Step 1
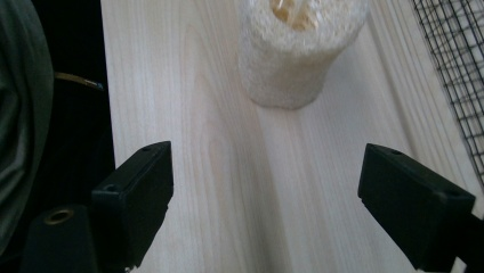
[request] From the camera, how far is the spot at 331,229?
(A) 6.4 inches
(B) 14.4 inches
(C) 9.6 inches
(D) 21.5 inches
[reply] (A) 6.4 inches
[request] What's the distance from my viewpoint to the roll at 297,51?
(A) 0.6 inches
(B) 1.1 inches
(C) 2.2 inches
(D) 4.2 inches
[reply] (D) 4.2 inches
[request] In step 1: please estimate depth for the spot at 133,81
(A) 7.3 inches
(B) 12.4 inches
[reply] (A) 7.3 inches
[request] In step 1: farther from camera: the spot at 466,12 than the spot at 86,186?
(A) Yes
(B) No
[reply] (B) No
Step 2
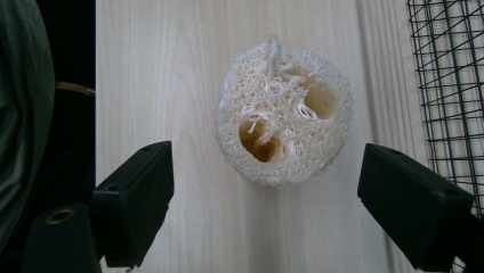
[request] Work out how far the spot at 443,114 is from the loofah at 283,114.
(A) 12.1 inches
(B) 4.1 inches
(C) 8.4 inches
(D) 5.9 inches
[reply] (D) 5.9 inches
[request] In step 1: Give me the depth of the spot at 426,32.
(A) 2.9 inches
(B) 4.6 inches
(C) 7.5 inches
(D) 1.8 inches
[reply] (C) 7.5 inches
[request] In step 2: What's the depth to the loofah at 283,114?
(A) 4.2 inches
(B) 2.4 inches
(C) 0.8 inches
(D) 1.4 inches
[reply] (A) 4.2 inches
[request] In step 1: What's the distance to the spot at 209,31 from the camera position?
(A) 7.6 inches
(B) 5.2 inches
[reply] (A) 7.6 inches
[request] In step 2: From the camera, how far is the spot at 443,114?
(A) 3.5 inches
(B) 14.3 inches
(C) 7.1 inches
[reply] (C) 7.1 inches
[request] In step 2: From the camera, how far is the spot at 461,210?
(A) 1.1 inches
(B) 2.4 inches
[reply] (B) 2.4 inches
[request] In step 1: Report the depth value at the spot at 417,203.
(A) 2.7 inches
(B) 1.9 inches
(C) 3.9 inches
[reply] (A) 2.7 inches
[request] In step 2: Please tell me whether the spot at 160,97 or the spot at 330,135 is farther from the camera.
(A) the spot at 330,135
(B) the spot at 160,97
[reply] (B) the spot at 160,97
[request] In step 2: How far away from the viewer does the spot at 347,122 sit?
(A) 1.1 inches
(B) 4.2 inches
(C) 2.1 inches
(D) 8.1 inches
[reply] (B) 4.2 inches
